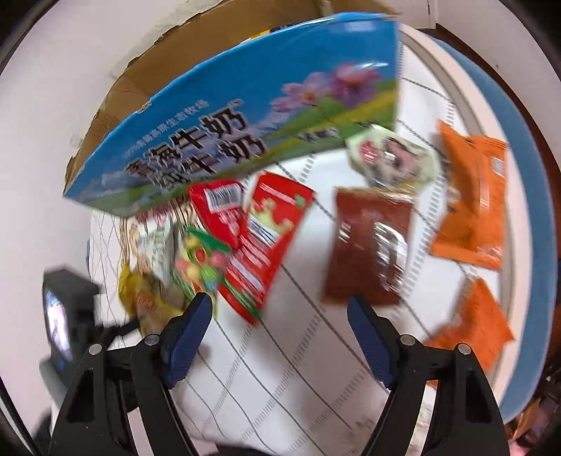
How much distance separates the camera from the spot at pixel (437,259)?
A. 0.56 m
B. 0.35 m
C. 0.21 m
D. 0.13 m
D.
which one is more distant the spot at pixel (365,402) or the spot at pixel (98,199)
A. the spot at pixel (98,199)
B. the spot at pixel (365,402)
A.
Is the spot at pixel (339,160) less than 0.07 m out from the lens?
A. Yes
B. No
B.
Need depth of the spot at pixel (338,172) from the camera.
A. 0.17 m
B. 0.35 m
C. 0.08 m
A.
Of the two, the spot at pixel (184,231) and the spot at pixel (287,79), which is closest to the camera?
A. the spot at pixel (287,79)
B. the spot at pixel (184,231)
A.
